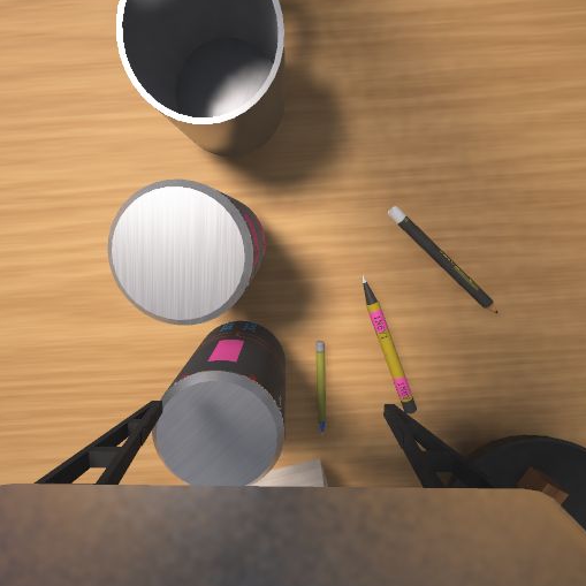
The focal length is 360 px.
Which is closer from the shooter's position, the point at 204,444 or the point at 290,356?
the point at 204,444

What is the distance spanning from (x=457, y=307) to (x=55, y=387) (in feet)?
1.136

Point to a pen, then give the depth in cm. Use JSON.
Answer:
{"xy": [320, 383], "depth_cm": 30.0}

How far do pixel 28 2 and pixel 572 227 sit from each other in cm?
43.9

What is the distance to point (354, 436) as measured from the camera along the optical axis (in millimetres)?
317

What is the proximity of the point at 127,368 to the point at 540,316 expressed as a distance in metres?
0.347

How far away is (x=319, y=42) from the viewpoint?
259 mm

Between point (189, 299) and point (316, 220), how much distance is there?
0.452 feet

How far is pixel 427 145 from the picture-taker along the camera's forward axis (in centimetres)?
27.3

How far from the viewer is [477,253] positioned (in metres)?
0.289

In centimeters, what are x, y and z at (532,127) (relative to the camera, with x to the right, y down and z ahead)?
(17.9, -12.4, 27.2)

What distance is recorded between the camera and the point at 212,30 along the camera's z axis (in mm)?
243

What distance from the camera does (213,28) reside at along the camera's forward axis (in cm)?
24.0

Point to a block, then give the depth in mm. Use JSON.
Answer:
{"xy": [542, 485], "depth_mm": 300}

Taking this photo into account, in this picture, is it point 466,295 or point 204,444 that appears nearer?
point 204,444

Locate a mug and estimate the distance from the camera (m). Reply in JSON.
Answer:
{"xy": [206, 52], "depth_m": 0.255}

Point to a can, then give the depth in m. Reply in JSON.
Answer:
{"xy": [226, 409], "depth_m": 0.192}

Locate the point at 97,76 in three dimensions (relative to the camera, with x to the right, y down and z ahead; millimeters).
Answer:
(-145, -159, 260)

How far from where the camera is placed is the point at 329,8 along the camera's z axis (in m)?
0.255

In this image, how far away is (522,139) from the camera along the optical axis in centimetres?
27.4
